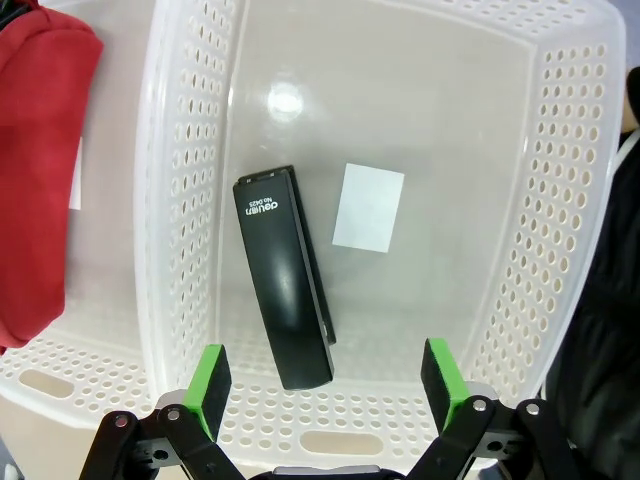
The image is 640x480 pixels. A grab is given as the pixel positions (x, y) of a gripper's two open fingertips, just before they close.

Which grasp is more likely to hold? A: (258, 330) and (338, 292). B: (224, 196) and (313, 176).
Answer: A

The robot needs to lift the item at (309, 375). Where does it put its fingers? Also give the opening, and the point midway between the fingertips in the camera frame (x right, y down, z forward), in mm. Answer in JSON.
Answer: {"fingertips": [[244, 279], [332, 260]], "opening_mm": 51, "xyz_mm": [-18, 13, 202]}

